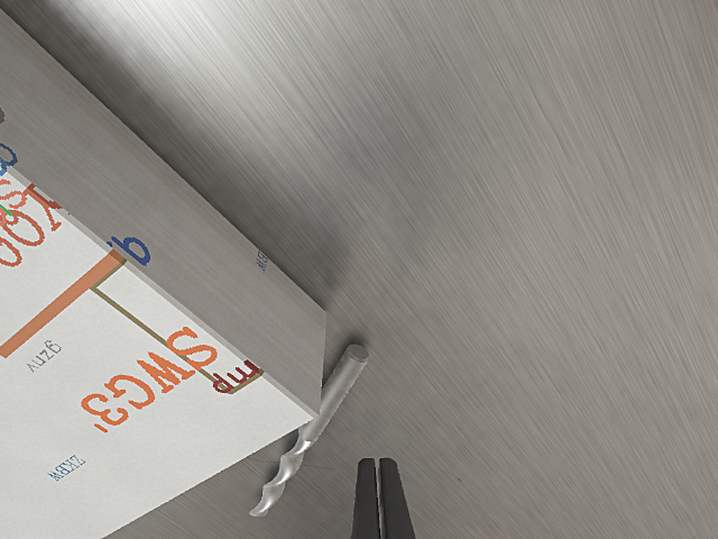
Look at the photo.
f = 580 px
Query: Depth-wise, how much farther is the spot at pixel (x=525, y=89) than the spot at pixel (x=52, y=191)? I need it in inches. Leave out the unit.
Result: 1
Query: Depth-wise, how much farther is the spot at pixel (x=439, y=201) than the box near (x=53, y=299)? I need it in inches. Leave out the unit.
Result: 1
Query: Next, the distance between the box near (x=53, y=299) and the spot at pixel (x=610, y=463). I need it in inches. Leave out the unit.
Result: 7
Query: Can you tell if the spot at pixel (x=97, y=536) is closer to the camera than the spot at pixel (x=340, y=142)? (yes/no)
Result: no
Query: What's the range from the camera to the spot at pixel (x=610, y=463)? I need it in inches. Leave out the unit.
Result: 7
